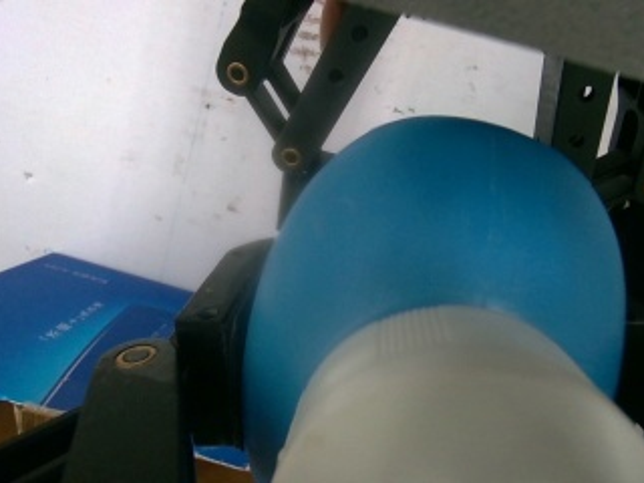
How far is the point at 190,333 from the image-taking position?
0.088m

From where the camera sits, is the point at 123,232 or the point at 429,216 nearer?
the point at 429,216

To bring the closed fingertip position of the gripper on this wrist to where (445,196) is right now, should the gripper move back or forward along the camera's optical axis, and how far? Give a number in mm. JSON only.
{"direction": "back", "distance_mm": 34}

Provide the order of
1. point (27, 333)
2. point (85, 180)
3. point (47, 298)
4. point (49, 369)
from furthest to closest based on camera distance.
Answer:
point (85, 180) > point (47, 298) > point (27, 333) > point (49, 369)

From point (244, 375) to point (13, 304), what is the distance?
0.255 m

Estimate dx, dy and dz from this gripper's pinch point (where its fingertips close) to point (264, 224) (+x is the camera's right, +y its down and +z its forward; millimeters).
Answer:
(-62, -20, 232)

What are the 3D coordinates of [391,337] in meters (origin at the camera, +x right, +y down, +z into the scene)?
(0.010, 0.014, 0.064)

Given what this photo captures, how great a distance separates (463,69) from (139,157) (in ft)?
0.811

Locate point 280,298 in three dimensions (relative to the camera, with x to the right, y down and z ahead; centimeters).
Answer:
(-0.8, 1.1, 8.4)

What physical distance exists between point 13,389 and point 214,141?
0.196 meters

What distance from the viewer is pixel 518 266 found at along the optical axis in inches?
2.87

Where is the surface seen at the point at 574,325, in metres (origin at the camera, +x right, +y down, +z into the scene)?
(0.045, 0.015, 0.074)

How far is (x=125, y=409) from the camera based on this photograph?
70 mm

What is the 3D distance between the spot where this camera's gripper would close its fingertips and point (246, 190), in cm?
24.2

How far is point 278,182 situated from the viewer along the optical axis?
13.13 inches

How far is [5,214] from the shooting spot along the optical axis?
35.4 centimetres

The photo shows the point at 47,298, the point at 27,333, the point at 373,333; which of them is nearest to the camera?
the point at 373,333

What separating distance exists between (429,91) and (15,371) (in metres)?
0.300

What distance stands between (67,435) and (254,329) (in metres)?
0.037

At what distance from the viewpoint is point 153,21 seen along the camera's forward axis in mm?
310

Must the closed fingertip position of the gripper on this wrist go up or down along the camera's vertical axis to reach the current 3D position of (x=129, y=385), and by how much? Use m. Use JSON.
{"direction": "down", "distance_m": 0.018}

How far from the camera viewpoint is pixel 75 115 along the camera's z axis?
331 mm

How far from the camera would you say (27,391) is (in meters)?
0.213

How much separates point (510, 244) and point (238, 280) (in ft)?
0.197

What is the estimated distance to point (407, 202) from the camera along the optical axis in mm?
78

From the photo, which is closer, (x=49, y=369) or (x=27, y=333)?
(x=49, y=369)

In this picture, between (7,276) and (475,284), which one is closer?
(475,284)
